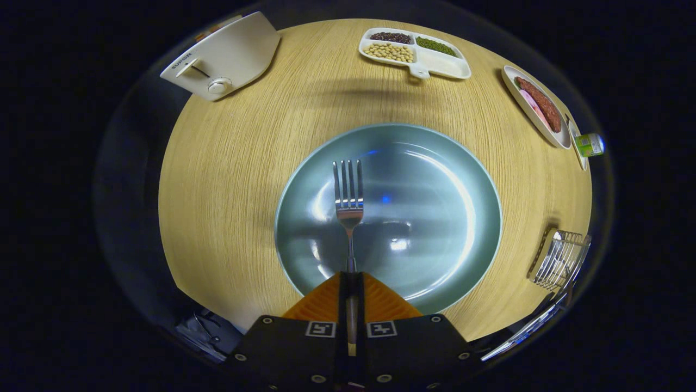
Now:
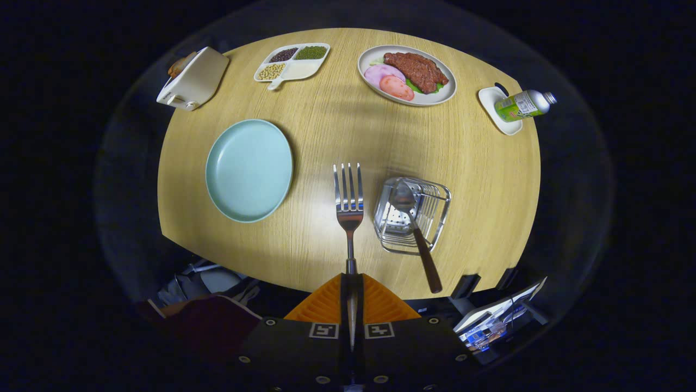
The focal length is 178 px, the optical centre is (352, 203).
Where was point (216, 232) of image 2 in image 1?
hidden
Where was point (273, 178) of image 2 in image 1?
[449, 246]
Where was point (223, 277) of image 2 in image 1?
hidden
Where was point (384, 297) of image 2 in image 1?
on the gripper
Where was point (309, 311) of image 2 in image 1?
on the gripper
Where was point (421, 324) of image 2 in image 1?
on the gripper
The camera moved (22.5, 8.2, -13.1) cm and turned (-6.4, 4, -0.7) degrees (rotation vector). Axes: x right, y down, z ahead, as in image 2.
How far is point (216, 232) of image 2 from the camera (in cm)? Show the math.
Match in image 1: hidden, so can't triangulate
Depth ~ 32.3 cm
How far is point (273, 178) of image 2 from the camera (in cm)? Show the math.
Match in image 1: (449, 246)
Lens distortion: too large to triangulate
Depth ~ 29.5 cm
